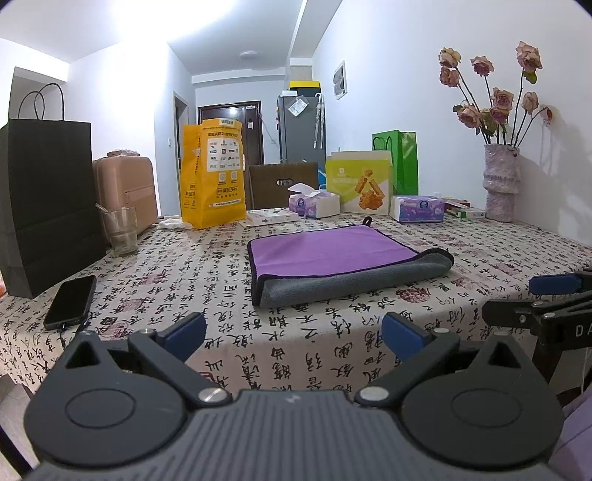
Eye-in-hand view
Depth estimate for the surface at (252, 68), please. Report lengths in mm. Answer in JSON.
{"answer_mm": 4159}

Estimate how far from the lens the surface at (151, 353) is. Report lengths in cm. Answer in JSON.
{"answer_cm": 7.4}

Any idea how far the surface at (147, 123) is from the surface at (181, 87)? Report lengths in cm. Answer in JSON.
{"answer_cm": 149.3}

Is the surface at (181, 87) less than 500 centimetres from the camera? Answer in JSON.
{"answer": true}

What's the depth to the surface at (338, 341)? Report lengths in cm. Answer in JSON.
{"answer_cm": 26.7}

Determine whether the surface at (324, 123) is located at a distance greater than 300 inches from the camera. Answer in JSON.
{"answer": false}

